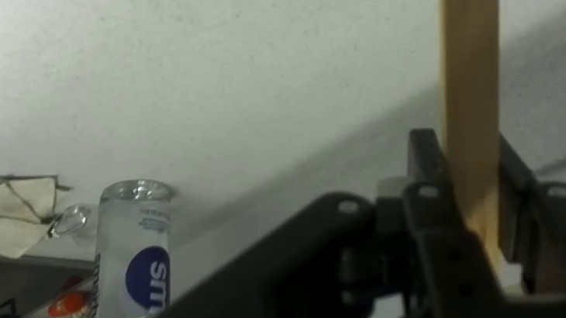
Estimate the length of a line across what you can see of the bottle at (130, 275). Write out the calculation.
Real size ≈ 7.1 cm
Edges: (93, 274), (169, 278)
Size in the image = √((169 - 93)² + (278 - 274)²) = 76 px
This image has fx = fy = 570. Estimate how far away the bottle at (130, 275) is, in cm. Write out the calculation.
Distance = focal length · real size / size in the image = 570 · 7.1 / 76 = 53.2 cm
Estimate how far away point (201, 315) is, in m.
0.09
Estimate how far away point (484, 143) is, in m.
0.14
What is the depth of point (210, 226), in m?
0.73
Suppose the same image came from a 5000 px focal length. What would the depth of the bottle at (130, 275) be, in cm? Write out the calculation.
Distance = focal length · real size / size in the image = 5000 · 7.1 / 76 = 467.1 cm
